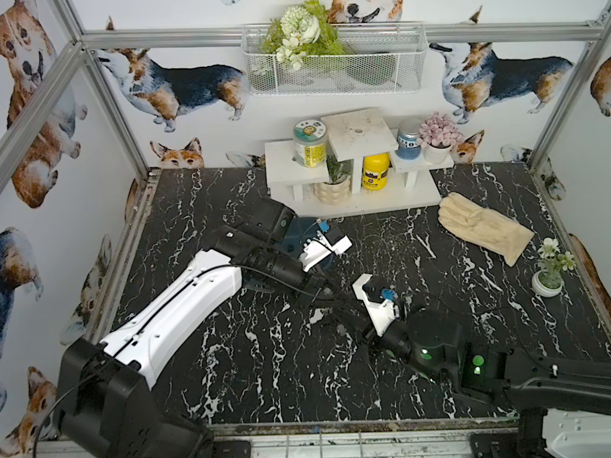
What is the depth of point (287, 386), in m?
0.844
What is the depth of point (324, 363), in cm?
87.3
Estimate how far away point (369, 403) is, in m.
0.824
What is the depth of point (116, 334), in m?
0.453
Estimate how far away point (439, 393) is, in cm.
83.5
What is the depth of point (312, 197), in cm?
115.2
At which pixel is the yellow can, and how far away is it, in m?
(376, 167), 1.095 m
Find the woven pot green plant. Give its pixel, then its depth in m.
(336, 190), 1.081 m
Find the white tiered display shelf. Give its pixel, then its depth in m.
(359, 171), 1.098 m
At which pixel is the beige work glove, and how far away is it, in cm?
(496, 233), 108.4 cm
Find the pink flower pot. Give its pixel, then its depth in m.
(437, 136), 0.946 m
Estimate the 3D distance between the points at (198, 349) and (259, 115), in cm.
61.4
